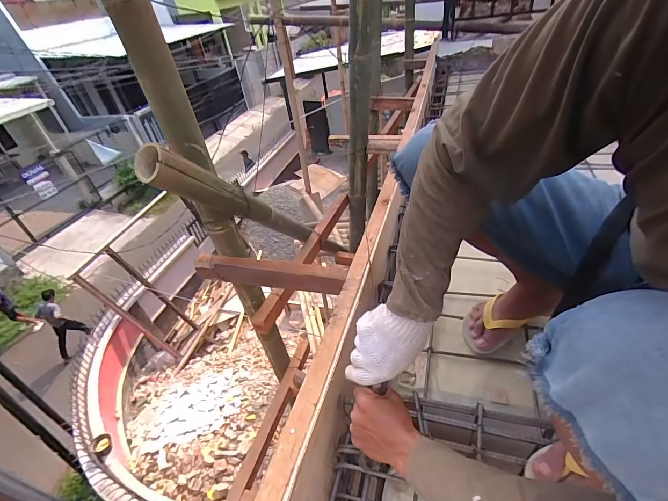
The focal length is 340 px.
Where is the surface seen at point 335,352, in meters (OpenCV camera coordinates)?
(0.005, 0.179, 0.590)

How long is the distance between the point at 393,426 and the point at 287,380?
841 millimetres

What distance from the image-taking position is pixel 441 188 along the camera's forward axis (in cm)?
37.8

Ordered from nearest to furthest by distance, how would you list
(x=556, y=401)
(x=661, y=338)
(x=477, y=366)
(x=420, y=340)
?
(x=661, y=338) → (x=556, y=401) → (x=420, y=340) → (x=477, y=366)

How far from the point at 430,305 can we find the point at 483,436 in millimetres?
266

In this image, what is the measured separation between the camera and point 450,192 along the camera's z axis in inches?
14.72

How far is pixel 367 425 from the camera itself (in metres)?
0.463

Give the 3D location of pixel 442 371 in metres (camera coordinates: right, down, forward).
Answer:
(0.227, 0.253, 0.689)

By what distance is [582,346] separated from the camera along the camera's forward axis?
0.689ft

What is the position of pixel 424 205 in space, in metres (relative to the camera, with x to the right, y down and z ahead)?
(0.108, -0.053, 0.400)

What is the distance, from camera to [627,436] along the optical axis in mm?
183

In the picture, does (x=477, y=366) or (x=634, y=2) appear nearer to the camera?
(x=634, y=2)

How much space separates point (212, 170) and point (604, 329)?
0.711m

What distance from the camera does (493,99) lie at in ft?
1.021

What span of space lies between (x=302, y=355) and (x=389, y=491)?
0.772 metres

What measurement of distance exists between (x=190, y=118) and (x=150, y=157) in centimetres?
18.2

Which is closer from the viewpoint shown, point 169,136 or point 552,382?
point 552,382

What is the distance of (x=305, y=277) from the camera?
77.6 cm

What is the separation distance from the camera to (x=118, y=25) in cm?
54.1

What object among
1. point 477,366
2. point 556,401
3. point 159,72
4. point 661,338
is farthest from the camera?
point 477,366

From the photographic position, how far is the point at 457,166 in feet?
1.173

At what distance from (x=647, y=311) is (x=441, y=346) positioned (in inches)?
22.33

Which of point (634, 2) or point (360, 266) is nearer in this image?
point (634, 2)
